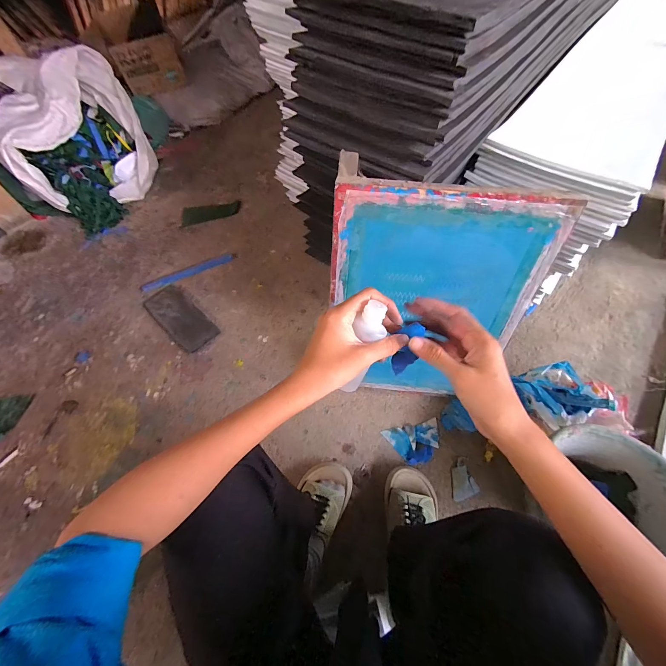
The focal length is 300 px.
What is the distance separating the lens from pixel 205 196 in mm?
1116

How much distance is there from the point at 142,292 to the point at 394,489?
0.88 m

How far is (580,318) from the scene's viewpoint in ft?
2.77

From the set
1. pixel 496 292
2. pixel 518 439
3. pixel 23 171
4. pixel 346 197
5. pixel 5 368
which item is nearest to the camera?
pixel 518 439

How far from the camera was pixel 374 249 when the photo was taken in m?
0.51

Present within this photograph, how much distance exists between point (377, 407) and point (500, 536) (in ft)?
1.41

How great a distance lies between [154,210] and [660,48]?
163.4 cm

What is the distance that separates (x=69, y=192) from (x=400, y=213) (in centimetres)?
118.4

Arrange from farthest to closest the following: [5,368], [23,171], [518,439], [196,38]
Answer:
[196,38] > [23,171] > [5,368] > [518,439]

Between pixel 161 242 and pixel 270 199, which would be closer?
pixel 161 242

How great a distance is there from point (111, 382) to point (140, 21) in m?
1.58

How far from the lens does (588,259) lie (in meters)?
0.95

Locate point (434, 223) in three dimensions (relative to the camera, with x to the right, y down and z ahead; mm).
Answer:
(160, -172, 471)

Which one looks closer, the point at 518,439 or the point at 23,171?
the point at 518,439

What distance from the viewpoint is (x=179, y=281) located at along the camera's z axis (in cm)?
92.9

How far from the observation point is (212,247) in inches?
39.47

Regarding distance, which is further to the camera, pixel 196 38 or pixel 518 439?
pixel 196 38

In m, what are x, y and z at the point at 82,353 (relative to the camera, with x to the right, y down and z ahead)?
(-0.677, 0.055, 0.810)

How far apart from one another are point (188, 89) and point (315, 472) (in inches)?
65.74

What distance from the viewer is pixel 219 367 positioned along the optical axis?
0.78 metres

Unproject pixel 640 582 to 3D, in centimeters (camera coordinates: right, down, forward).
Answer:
(21.5, 17.5, 20.9)

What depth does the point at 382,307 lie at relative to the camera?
276 millimetres

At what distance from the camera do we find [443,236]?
47.9cm
